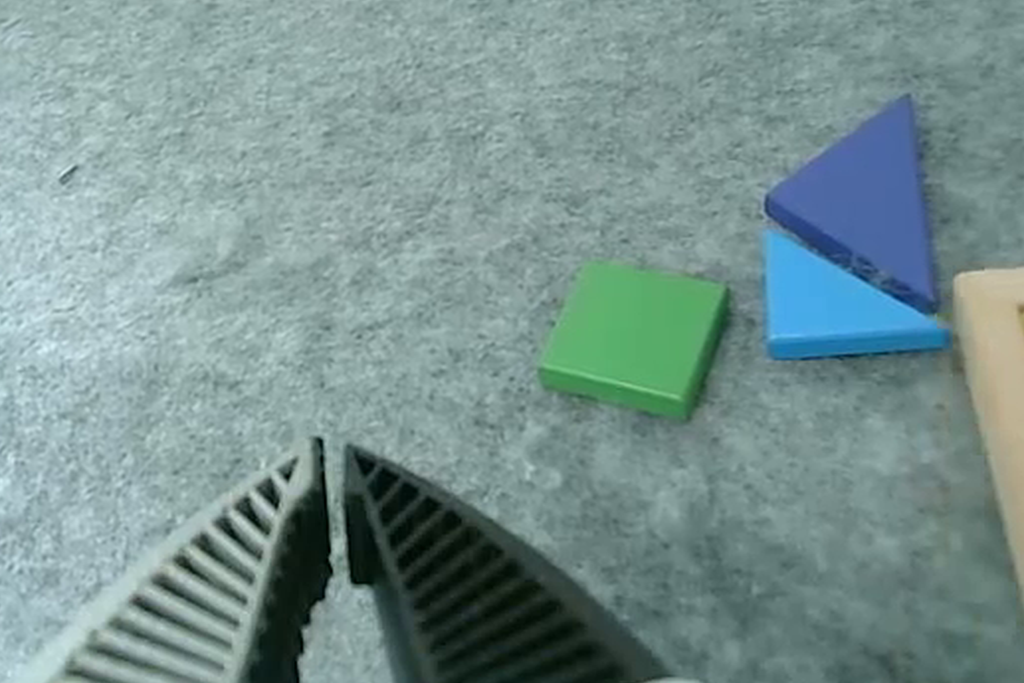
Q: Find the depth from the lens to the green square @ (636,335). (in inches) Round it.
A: approximately 8 inches
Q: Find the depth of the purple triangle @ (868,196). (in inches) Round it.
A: approximately 8 inches
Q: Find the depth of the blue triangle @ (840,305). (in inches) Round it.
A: approximately 8 inches
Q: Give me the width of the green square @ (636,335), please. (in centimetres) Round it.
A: approximately 3 centimetres
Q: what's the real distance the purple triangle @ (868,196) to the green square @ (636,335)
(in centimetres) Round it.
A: approximately 7 centimetres
